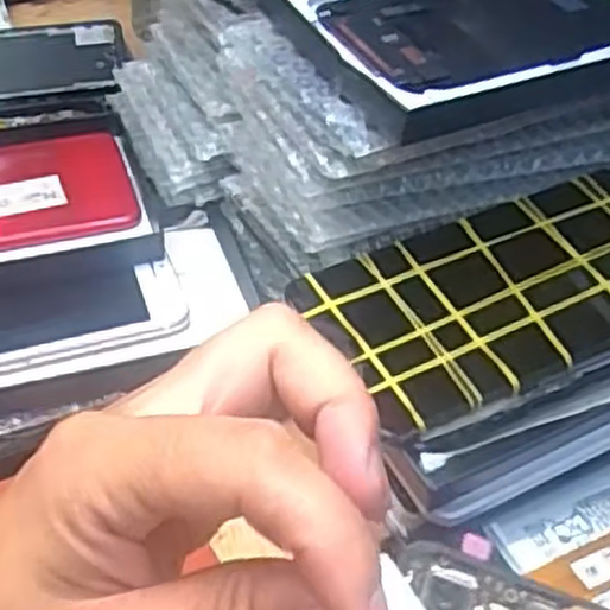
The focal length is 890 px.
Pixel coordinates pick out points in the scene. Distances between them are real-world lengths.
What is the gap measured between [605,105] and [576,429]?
14.1cm

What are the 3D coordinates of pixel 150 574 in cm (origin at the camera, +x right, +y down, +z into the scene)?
(-3.6, 6.2, 21.1)

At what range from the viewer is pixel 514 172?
37.1cm

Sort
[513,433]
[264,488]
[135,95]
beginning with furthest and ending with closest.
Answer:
[135,95] → [513,433] → [264,488]

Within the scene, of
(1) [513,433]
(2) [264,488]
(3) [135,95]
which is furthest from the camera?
(3) [135,95]

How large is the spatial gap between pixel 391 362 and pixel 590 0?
18.4 centimetres

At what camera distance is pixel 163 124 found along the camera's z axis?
1.410ft

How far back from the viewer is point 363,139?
12.01 inches

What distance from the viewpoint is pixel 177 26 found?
1.412ft

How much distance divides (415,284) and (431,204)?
0.041 meters

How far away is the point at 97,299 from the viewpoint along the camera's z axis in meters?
0.399

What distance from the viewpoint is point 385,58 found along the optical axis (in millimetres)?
317

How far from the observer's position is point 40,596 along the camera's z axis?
0.199 meters

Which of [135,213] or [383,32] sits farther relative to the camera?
[135,213]

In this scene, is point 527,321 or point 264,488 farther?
point 527,321

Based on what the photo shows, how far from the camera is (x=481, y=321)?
328 mm

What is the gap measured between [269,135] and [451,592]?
0.672 ft

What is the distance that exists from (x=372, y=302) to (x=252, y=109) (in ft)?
0.319

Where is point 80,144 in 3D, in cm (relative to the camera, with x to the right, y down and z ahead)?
(-11.6, -8.3, 44.6)

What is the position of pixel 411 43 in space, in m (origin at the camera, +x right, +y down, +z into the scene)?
(0.040, -0.098, 0.328)

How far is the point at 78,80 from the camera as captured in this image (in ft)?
1.619

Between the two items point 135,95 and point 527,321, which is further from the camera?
point 135,95

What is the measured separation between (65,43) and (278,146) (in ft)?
0.766
